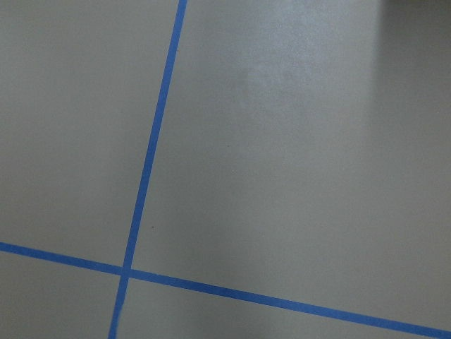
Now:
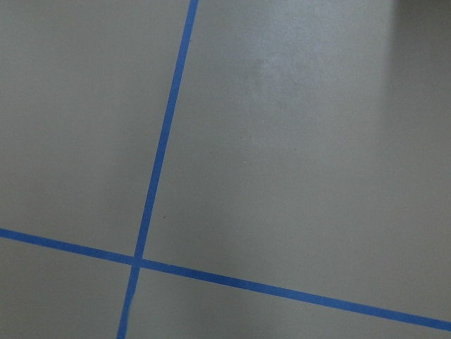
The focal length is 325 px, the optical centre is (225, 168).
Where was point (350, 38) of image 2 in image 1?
[337, 46]
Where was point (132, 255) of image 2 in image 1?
[121, 265]
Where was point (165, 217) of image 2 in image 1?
[153, 227]
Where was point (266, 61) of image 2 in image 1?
[253, 70]
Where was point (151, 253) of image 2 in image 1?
[139, 263]
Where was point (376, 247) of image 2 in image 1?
[365, 255]
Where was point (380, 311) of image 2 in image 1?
[370, 319]
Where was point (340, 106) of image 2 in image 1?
[328, 114]
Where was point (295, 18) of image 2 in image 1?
[282, 27]
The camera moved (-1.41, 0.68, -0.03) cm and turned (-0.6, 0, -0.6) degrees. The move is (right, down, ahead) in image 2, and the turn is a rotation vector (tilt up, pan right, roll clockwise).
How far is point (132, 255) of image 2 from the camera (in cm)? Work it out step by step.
In image 1: (121, 265)
Lens distortion: small
With the camera's turn undone = (121, 265) rotated by (0.6, 0, 0.6) degrees = (120, 260)
Parallax in x = 120 - 132 = -12 px
Pixels from centre = 120 - 225 = -105 px
Depth = (focal length × move right - pixels from centre × move ahead) / parallax = (325 × (-1.41) - (-105) × (-0.03)) / (-12) = (-458.25 - 3.15) / (-12) = -461.4 / (-12) = 38.4 cm
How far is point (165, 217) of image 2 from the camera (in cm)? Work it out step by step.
In image 1: (153, 227)
Lens distortion: small
With the camera's turn undone = (153, 227) rotated by (0.6, 0, 0.6) degrees = (153, 223)
Parallax in x = 153 - 165 = -12 px
Pixels from centre = 153 - 225 = -72 px
Depth = (focal length × move right - pixels from centre × move ahead) / parallax = (325 × (-1.41) - (-72) × (-0.03)) / (-12) = (-458.25 - 2.16) / (-12) = -460.41 / (-12) = 38.4 cm
